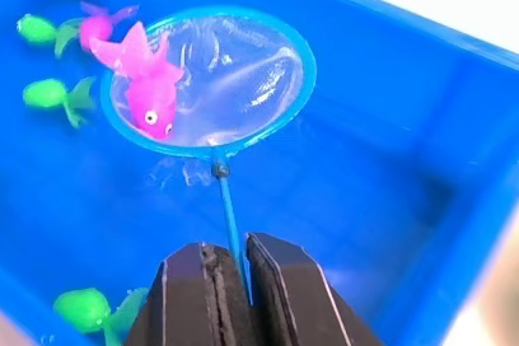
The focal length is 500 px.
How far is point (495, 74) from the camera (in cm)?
20.1
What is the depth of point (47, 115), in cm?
28.3
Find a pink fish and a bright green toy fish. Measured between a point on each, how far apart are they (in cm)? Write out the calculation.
Pink fish: at (132, 59), depth ~ 18.3 cm
Bright green toy fish: at (50, 93), depth ~ 27.5 cm
Difference in the image plane ~ 5.8 cm
Depth difference = 27.5 - 18.3 = 9.2 cm
Distance = sqrt(difference in the image plane**2 + depth difference**2) = sqrt(5.8**2 + 9.2**2) = 10.9 cm
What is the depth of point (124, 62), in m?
0.182
